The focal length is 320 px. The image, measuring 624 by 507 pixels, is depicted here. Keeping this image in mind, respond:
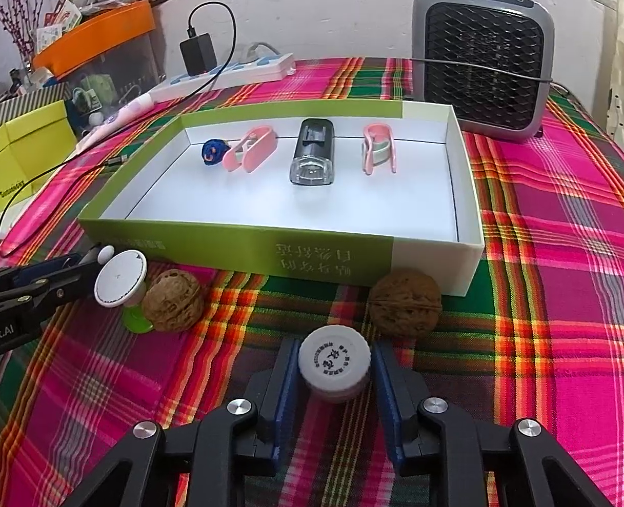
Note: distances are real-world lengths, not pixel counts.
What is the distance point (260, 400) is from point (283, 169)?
177 mm

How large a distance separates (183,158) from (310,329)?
0.217 m

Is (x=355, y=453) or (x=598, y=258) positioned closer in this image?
(x=355, y=453)

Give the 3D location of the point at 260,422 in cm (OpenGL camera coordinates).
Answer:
(-1.4, -4.4, -7.3)

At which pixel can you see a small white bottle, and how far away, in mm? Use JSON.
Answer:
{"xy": [334, 364], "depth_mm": 108}

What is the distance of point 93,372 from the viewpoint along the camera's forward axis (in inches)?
5.34

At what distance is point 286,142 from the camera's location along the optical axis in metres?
0.252

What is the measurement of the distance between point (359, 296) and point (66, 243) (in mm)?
261

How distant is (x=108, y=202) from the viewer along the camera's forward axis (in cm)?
19.9

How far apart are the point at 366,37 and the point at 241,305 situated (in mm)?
541

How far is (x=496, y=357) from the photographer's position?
4.47 inches

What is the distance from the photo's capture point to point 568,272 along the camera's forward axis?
0.433ft

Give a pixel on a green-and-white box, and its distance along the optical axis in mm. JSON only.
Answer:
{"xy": [243, 244], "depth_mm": 143}

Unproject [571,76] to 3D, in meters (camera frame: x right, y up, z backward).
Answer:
(0.483, 0.348, -0.372)

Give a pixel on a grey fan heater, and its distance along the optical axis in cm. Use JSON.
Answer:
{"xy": [481, 67], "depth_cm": 18.2}

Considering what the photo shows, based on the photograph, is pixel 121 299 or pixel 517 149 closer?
pixel 121 299

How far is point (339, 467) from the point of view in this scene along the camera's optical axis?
3.81 inches

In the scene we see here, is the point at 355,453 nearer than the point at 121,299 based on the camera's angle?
Yes

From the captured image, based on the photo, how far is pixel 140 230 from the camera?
15.9cm

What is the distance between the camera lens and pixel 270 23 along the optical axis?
48.4 cm
